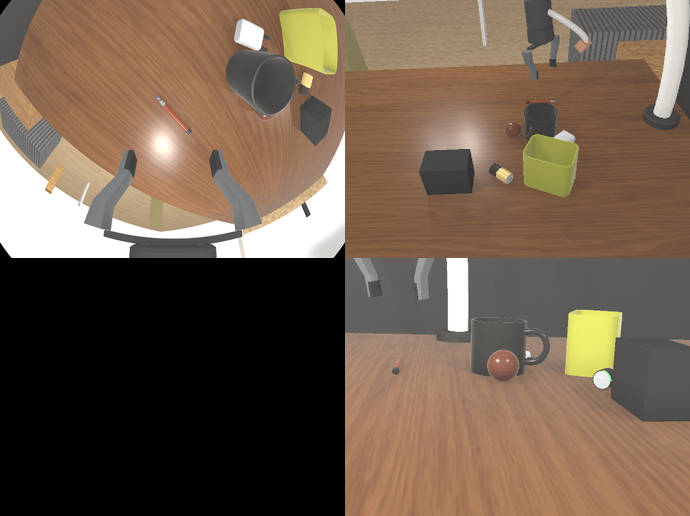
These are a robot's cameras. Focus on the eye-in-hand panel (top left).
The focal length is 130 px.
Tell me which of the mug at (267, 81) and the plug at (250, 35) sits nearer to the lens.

plug

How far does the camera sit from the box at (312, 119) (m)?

0.169

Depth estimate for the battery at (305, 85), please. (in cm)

15.4

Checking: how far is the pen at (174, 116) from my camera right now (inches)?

8.3

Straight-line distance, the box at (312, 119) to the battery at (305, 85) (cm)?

8.5

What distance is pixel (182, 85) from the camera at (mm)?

191

